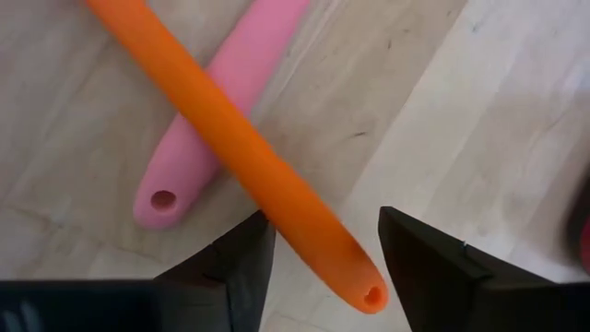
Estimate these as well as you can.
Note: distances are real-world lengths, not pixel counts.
Prompt: Checking: how far is pixel (86, 54) from pixel (45, 77)? Reply in plain English.
Response: Somewhere around 11 mm.

Prompt: Checking: how far is pixel (407, 293) from pixel (533, 73)? Reply in plain English.
Response: Somewhere around 144 mm.

Prompt: Checking: how far is pixel (455, 158) from pixel (85, 226)? Reply in plain English.
Response: Somewhere around 151 mm.

Prompt: What's the camera depth reading for pixel (85, 226)? Reply in plain English.
Response: That's 83 mm.

Prompt: How much farther from the camera is pixel (533, 73) than pixel (21, 98)? Reply in plain English.
Response: Estimated 84 mm.

Prompt: Please tell me the depth of pixel (45, 77) as seen from the camera. Reply in plain English.
Response: Depth: 72 mm.

Prompt: Say whether pixel (455, 158) sits closer to the lens than pixel (407, 293) does. Answer yes or no.
Response: no

Prompt: Is pixel (86, 54) more distant from the camera than 100 mm? Answer yes or no.
Response: no

